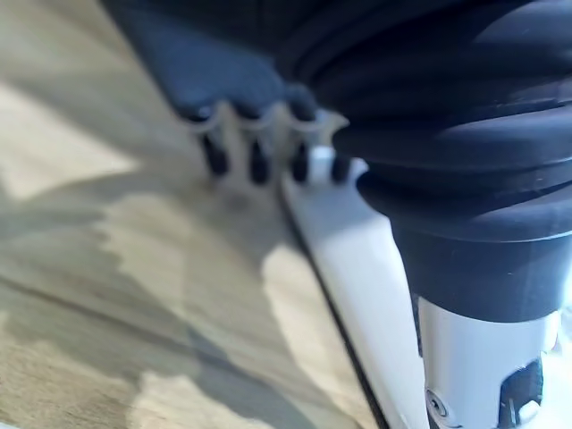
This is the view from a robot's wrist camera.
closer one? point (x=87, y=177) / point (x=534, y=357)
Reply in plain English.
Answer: Comparing how far point (x=87, y=177) and point (x=534, y=357) are from the camera, the nearer is point (x=534, y=357).
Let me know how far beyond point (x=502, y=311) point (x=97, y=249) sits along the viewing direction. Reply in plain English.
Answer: Measured from the camera, point (x=97, y=249) sits behind point (x=502, y=311) by 80 millimetres.
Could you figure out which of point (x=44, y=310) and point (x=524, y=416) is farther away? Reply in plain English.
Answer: Of point (x=44, y=310) and point (x=524, y=416), the one with the larger depth is point (x=44, y=310).
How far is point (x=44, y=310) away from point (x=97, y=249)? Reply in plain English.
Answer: The distance separating point (x=44, y=310) and point (x=97, y=249) is roughly 37 millimetres.
